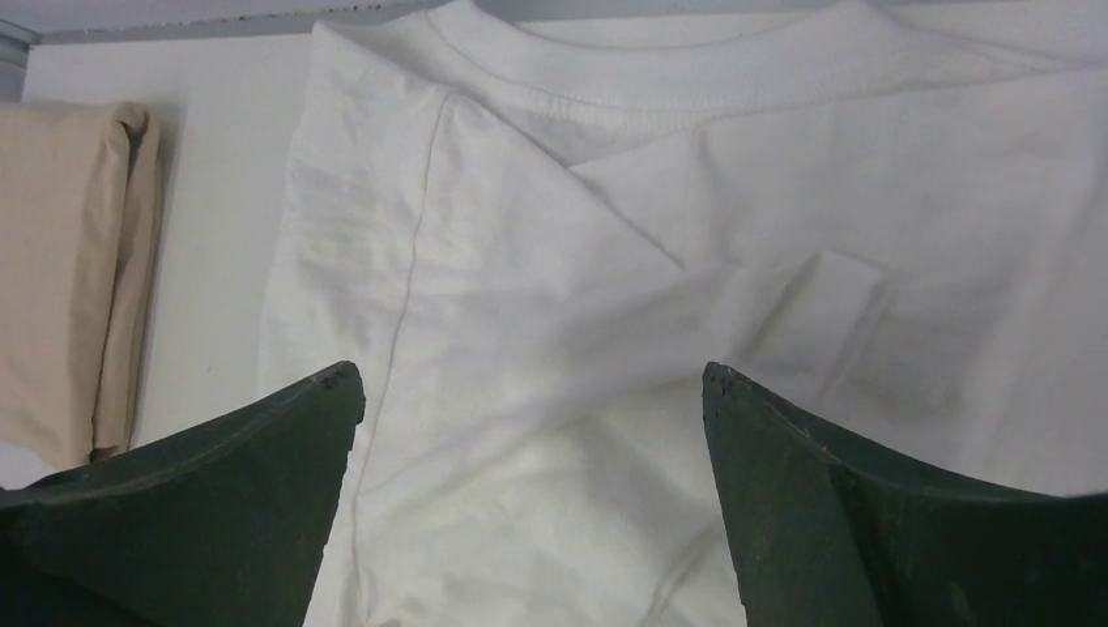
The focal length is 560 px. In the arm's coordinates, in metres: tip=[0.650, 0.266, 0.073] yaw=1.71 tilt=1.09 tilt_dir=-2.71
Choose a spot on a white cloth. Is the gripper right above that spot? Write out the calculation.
White cloth: at (791, 201)
Where the gripper would land: (596, 379)
Offset right in the picture ~ 0.064 m
Offset up in the picture ~ 0.051 m
Picture right, in the arm's axes = (cos(yaw), sin(yaw)) = (cos(1.71), sin(1.71)) = (-0.139, 0.990)
Picture up, in the arm's axes = (-sin(yaw), cos(yaw)) = (-0.990, -0.139)
Move = offset right * picture right + offset up * picture up = 0.064 * (-0.139, 0.990) + 0.051 * (-0.990, -0.139) = (-0.059, 0.056) m
New position = tip + move = (0.650, 0.266) + (-0.059, 0.056) = (0.591, 0.322) m
Distance to move = sqrt((-0.059)**2 + 0.056**2) = 0.081 m
Lined up (within 0.02 m)? 0.081 >= 0.02, so no
